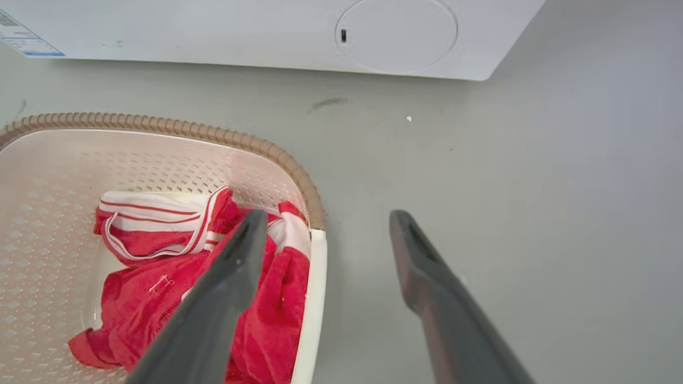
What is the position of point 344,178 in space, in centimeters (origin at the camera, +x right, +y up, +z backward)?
(0.2, 1.5, -36.6)

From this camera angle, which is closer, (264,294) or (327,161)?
(264,294)

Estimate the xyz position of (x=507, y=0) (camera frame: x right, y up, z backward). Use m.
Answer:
(0.136, 0.158, -0.264)

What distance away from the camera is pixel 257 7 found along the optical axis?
29.7 centimetres

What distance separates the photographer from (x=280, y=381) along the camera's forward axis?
0.766 feet

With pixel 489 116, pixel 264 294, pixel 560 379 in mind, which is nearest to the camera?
pixel 264 294

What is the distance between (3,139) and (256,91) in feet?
0.844

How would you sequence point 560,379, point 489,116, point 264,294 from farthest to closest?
1. point 489,116
2. point 560,379
3. point 264,294

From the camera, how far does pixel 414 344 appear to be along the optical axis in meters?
0.314

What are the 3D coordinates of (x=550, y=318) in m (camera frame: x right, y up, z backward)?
(0.208, -0.126, -0.313)

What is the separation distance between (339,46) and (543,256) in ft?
1.014

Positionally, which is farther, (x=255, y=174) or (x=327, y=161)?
(x=327, y=161)

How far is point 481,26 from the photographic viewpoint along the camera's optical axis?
0.293 m

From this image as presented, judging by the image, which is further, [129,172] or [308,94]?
[308,94]

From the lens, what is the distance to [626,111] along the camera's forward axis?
1.221ft

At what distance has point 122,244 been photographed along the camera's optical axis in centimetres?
32.0

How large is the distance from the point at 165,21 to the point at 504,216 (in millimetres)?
422

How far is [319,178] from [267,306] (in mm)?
169

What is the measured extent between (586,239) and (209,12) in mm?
454

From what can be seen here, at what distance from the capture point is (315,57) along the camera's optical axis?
0.359 meters

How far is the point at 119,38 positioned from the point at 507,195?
19.14 inches

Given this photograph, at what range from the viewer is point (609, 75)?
38.6 cm

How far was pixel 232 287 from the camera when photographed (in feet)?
0.280
